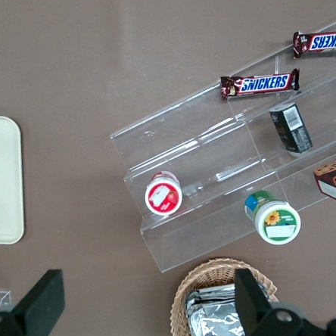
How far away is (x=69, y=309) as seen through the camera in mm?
641

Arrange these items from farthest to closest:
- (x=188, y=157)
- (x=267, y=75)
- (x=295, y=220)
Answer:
(x=188, y=157) > (x=267, y=75) > (x=295, y=220)

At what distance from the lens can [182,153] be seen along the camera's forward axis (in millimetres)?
571

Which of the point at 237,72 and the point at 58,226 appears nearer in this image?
the point at 237,72

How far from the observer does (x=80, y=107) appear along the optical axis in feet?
1.87

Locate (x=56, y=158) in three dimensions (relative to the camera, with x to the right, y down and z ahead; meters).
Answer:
(-0.217, -0.018, 0.587)

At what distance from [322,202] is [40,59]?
0.59m

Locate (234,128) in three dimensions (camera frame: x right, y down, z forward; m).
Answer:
(0.124, -0.073, 0.563)

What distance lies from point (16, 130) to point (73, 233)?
22.9 cm

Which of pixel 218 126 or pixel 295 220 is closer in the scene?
pixel 295 220

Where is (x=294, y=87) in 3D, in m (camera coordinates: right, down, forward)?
(0.210, -0.134, 0.500)

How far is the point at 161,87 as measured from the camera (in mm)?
557

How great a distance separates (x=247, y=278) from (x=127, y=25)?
525mm

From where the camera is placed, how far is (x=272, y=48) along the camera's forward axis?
0.54 m

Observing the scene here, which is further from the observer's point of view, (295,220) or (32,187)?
(32,187)

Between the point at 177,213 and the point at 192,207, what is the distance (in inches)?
1.32

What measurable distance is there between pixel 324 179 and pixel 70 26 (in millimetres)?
494

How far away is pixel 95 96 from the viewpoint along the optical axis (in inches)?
22.21

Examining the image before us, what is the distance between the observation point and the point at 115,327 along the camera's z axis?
643 mm

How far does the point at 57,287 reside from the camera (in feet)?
0.44

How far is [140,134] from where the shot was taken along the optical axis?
57.0 cm

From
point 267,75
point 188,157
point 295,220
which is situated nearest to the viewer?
point 295,220

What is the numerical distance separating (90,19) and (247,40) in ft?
0.93
